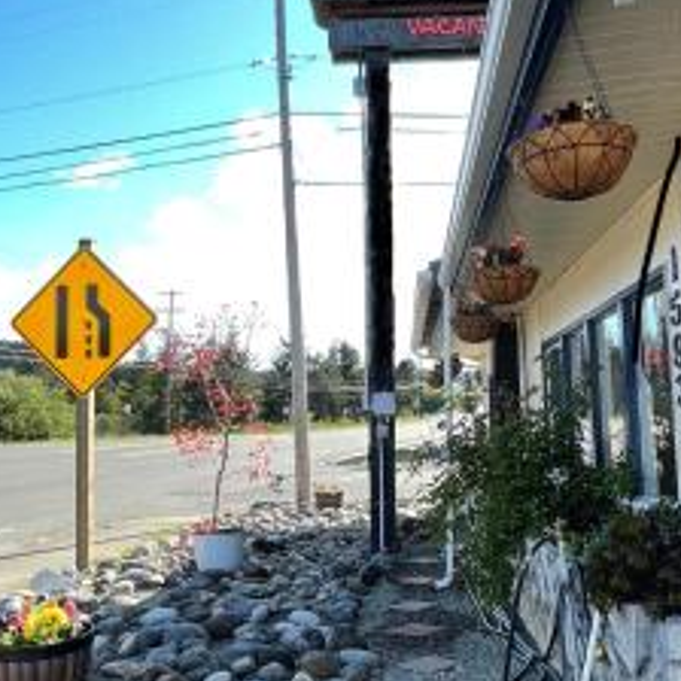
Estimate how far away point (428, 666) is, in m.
5.33
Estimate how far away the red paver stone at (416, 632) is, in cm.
613.7
